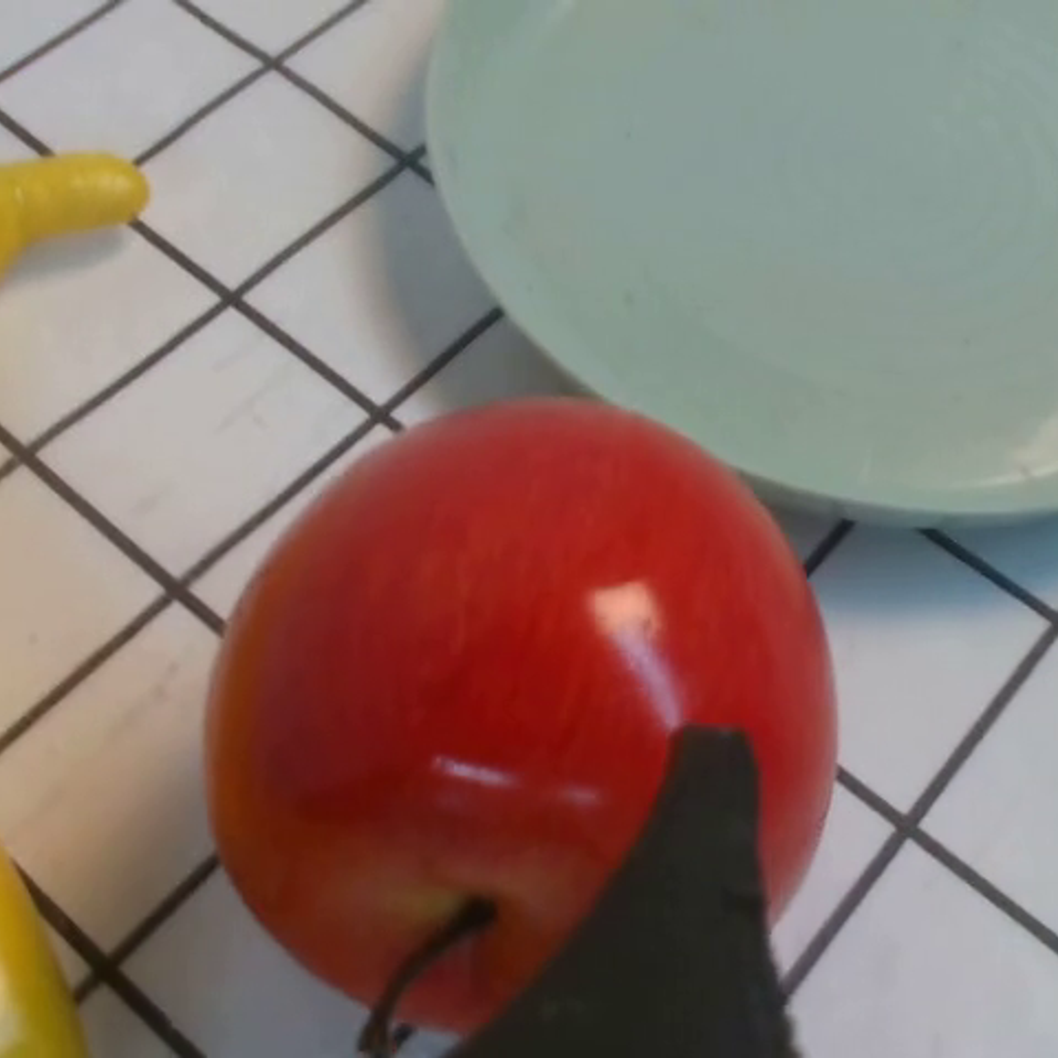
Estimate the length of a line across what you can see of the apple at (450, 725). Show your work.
Real size ≈ 7.3 cm
Endpoints: (212, 814), (810, 593)
Size in pixels = √((810 - 212)² + (814 - 593)²) = 638 px
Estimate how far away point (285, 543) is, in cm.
15.3
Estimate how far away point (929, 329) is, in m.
0.244
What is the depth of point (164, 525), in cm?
22.9
